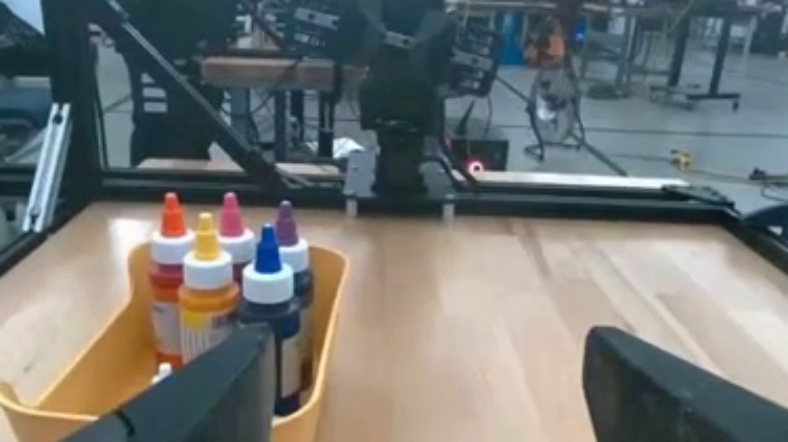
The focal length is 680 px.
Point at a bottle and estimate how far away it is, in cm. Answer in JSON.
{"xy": [267, 308], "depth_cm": 36.4}
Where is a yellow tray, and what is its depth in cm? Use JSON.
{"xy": [110, 373], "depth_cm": 39.6}
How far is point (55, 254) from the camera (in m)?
0.640
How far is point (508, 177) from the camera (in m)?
0.911
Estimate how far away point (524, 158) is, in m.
3.799
